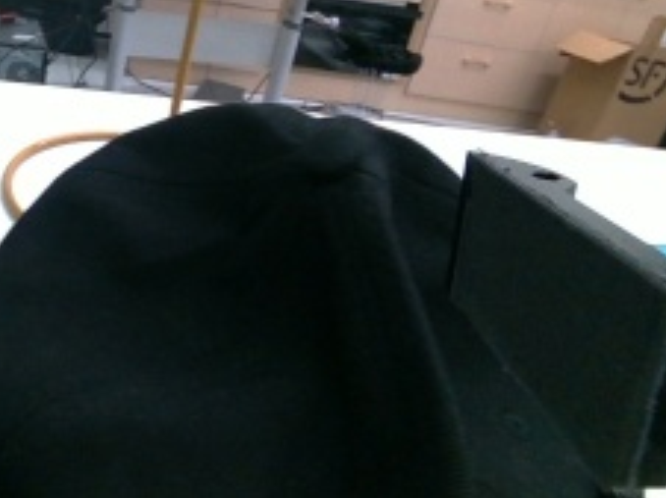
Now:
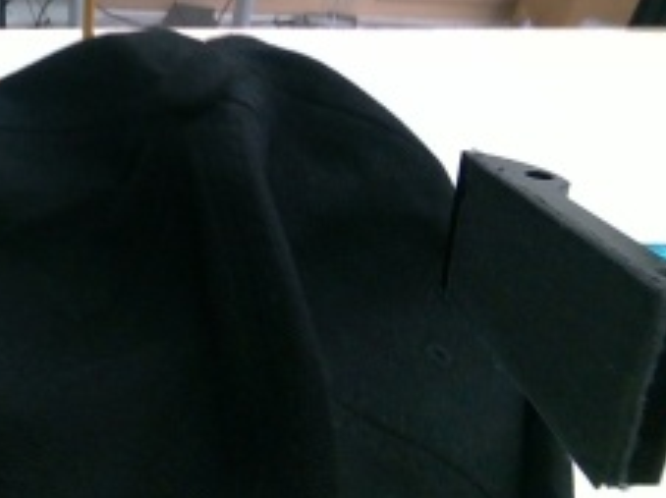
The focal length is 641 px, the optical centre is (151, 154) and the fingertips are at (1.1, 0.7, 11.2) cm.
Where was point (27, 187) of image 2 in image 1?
[155, 230]
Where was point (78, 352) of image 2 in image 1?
[204, 382]
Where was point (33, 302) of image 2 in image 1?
[154, 334]
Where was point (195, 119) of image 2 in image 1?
[330, 185]
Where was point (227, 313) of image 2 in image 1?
[359, 355]
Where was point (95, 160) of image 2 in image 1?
[221, 214]
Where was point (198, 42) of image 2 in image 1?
[315, 119]
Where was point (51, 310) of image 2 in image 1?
[177, 344]
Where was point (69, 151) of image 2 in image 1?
[194, 204]
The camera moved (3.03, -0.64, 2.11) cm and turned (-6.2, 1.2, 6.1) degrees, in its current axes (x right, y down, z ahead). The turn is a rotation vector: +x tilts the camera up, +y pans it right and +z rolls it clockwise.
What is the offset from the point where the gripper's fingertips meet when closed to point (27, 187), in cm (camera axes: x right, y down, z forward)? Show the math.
Same point in image 1: (155, 230)
Lens distortion: small
Without the rotation = (155, 230) rotated by (6.2, -1.2, -6.1) degrees = (146, 160)
Shift in x = 146 - 27 = 119 px
Pixels from centre = 146 - 151 = -5 px
Depth = (focal length * move right - pixels from centre * move ahead) / shift = (641 * 3.03 - (-5) * 2.11) / 119 = (1942.23 - (-10.55)) / 119 = 1952.78 / 119 = 16.4 cm
Right of the camera = (x - centre x) * depth / focal length = (27 - 151) * 16.4 / 641 = -3.2 cm
Down from the camera = (y - centre y) * depth / focal length = (187 - 154) * 16.4 / 641 = 0.8 cm
From the fingertips = (right, down, depth) - fingertips = (-3.2, 0.8, 16.4) - (1.1, 0.7, 11.2) = (-4.3, 0.1, 5.2) cm
Is that point where the fingertips would close? no
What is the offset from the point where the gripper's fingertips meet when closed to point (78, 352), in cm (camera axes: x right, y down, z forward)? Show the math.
Same point in image 1: (204, 382)
Lens distortion: small
Without the rotation = (204, 382) rotated by (6.2, -1.2, -6.1) degrees = (209, 300)
Shift in x = 209 - 78 = 131 px
Pixels from centre = 209 - 151 = 58 px
Depth = (focal length * move right - pixels from centre * move ahead) / shift = (641 * 3.03 - 58 * 2.11) / 131 = (1942.23 - 122.38) / 131 = 1819.85 / 131 = 13.9 cm
Right of the camera = (x - centre x) * depth / focal length = (78 - 151) * 13.9 / 641 = -1.6 cm
Down from the camera = (y - centre y) * depth / focal length = (352 - 154) * 13.9 / 641 = 4.3 cm
From the fingertips = (right, down, depth) - fingertips = (-1.6, 4.3, 13.9) - (1.1, 0.7, 11.2) = (-2.7, 3.6, 2.7) cm
Is that point where the fingertips would close? no
